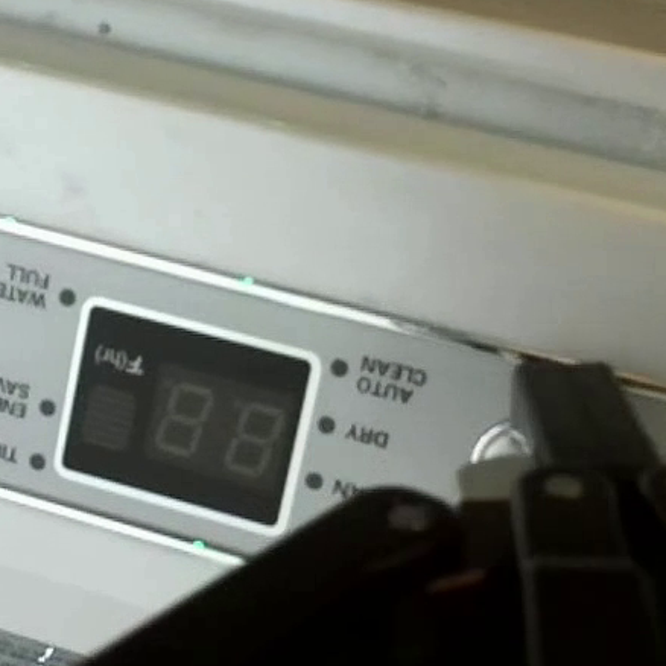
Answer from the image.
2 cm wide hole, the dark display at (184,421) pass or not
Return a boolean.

False

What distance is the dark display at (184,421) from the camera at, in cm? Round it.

Around 19 cm.

